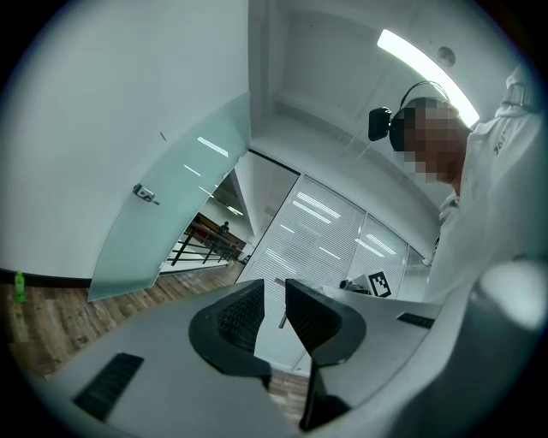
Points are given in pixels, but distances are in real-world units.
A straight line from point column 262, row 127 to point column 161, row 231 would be 6.7 ft long.
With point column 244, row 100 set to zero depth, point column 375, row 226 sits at 1.9 ft.
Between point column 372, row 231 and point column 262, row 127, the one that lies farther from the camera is point column 262, row 127.
